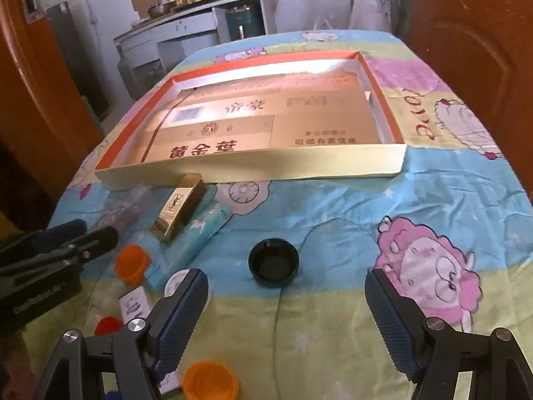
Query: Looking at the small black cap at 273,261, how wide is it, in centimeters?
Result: 3.0 centimeters
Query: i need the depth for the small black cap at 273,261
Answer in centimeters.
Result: 15.2 centimeters
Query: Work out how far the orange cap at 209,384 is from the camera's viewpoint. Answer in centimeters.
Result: 10.9 centimeters
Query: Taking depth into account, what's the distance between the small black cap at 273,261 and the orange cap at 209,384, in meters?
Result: 0.084 meters
